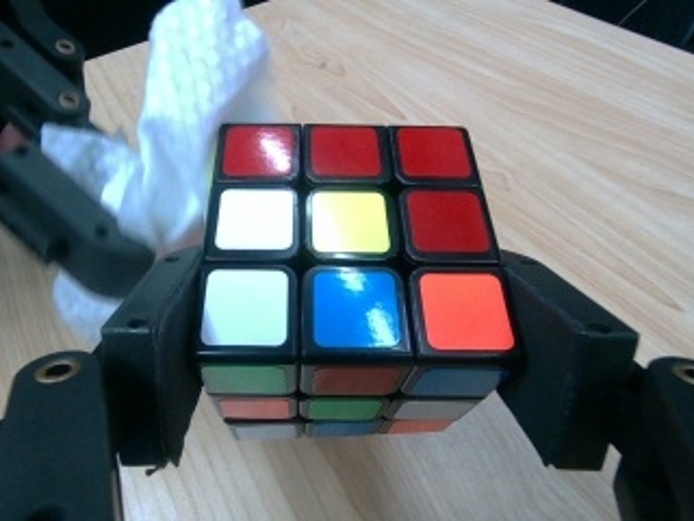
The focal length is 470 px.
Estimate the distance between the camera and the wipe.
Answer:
105 millimeters
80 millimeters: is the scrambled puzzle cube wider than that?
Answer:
nope
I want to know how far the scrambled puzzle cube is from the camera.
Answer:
71 millimeters
